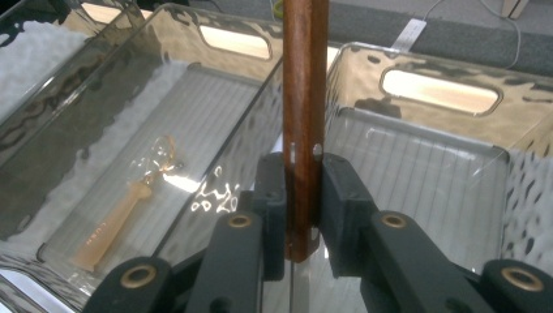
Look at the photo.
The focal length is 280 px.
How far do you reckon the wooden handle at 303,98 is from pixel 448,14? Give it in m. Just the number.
1.593
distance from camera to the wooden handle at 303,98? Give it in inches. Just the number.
3.3
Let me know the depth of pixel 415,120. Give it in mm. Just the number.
256
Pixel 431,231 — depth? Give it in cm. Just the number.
21.6
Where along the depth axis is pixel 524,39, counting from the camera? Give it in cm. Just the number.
117.4
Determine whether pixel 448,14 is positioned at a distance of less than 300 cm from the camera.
Yes
